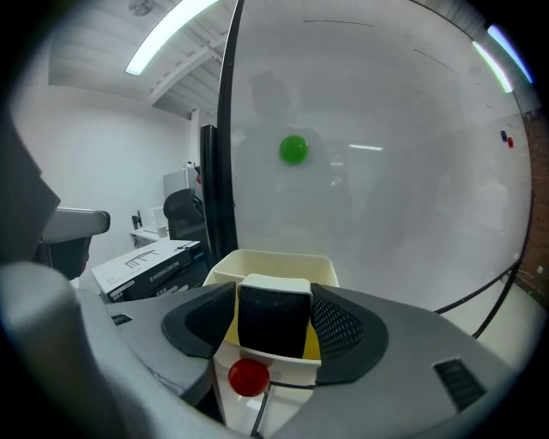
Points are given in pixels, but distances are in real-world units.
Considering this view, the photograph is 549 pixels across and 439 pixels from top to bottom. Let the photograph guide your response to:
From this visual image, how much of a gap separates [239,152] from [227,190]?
5.0 centimetres

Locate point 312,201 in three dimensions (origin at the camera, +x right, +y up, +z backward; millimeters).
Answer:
(40, 18, -136)

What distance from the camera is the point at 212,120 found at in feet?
7.125

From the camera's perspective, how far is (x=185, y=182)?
1.565 meters

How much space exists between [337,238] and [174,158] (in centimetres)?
274.1

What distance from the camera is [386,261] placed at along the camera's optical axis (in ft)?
0.417

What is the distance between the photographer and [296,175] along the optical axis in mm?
135

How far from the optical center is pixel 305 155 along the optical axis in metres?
0.126

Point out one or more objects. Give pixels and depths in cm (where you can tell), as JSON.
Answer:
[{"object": "eraser", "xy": [274, 319]}, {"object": "red round magnet", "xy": [249, 377]}, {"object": "cream whiteboard box", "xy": [267, 257], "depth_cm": 15.7}]

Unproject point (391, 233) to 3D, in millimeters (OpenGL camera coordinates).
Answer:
(134, -17, -120)

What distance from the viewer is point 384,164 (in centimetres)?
10.9

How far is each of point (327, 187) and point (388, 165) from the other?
2.94 inches

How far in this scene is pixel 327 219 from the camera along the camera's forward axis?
0.447ft

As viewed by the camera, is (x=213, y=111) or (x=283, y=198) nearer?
(x=283, y=198)

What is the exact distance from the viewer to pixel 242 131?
0.139 meters

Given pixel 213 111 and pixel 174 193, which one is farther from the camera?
pixel 213 111

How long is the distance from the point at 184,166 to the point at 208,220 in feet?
8.728
